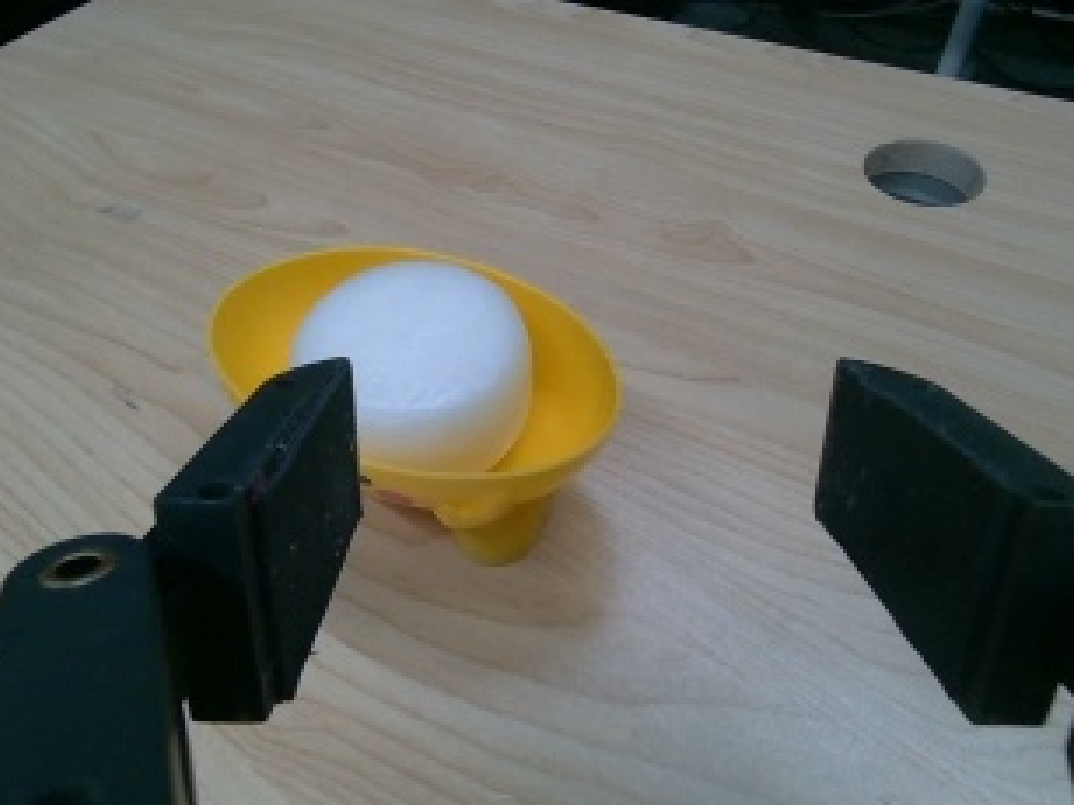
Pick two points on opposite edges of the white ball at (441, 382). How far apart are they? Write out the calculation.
Actual span ≈ 6.6 cm
Edges: (358, 275), (500, 458)
Span in the image = sqrt((500 - 358)^2 + (458 - 275)^2) = 232 px
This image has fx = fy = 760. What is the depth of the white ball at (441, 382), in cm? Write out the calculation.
Distance = focal length * actual span / span in the image = 760 * 6.6 / 232 = 21.6 cm
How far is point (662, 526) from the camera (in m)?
0.231
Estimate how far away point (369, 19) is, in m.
0.477
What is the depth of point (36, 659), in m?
0.055
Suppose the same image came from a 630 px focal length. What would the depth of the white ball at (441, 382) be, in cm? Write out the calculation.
Distance = focal length * actual span / span in the image = 630 * 6.6 / 232 = 17.9 cm
